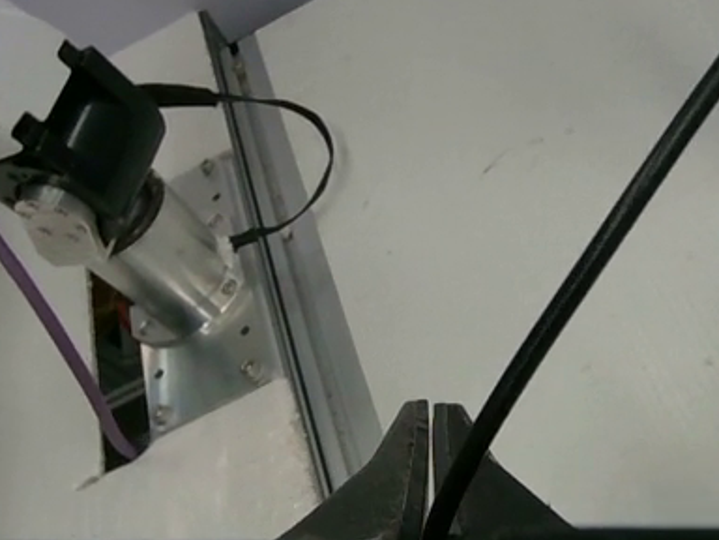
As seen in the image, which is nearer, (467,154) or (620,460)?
(620,460)

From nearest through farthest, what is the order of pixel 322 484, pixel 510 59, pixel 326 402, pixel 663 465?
1. pixel 663 465
2. pixel 322 484
3. pixel 326 402
4. pixel 510 59

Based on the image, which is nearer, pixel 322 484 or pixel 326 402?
pixel 322 484

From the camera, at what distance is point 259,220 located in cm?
49.7

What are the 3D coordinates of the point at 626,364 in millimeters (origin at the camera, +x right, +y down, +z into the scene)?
(130, 46, 346)

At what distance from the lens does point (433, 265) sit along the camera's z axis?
1.401ft

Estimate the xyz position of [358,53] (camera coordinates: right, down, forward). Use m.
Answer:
(0.000, -0.162, 0.562)

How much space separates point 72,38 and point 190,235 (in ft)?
1.046

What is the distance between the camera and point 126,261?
0.415 metres

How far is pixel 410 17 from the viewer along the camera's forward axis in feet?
1.834

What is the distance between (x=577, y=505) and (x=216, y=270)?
9.76 inches

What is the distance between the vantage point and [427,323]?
0.407 meters

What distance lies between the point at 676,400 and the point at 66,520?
33.9 cm

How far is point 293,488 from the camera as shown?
380 millimetres

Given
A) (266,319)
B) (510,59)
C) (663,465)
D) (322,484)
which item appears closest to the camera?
(663,465)

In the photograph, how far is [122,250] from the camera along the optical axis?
40.8 centimetres

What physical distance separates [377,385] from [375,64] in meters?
0.259

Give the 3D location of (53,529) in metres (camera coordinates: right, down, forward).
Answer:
(-0.172, 0.147, 0.429)

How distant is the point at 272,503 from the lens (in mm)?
380

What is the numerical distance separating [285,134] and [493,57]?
0.518 feet

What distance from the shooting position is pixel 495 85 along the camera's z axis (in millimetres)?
485

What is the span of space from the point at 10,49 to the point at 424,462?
30.3 cm

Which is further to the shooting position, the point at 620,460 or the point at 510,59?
the point at 510,59
